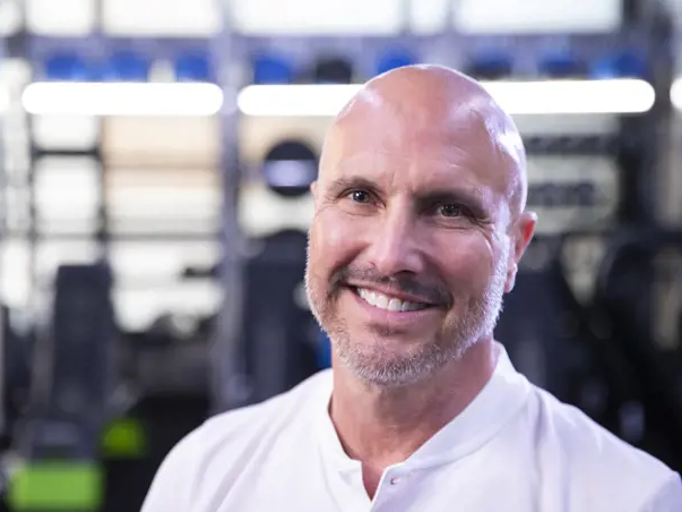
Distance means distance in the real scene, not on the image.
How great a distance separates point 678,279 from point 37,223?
10.9ft

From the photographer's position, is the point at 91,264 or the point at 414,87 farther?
the point at 91,264

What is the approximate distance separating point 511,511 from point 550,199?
11.2ft

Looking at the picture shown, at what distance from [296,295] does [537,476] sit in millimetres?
2637

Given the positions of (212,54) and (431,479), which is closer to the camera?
(431,479)

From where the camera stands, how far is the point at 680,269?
15.5 feet

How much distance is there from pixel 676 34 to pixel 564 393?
1.52m

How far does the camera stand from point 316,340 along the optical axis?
3638 mm

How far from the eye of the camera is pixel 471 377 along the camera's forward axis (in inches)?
46.8

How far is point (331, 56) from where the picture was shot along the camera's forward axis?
143 inches

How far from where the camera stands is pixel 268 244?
3760mm

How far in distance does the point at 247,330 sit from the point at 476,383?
7.99 ft

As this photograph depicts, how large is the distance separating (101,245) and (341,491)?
3957 mm

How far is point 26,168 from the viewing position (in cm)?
448

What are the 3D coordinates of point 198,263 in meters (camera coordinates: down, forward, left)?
(0.04, 5.08, 0.78)

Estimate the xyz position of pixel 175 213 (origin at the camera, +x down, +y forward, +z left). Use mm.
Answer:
(-249, 5428, 968)

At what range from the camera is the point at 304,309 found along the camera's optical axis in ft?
11.9

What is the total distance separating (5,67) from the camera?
4.23 metres

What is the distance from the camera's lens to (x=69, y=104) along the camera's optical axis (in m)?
3.66

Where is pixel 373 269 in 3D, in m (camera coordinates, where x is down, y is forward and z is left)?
(0.01, 1.06, -0.04)

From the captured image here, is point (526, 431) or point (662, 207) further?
point (662, 207)

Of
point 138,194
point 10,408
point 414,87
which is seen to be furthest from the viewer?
point 138,194

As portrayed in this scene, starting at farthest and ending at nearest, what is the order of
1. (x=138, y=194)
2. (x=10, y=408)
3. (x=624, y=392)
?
(x=138, y=194), (x=10, y=408), (x=624, y=392)
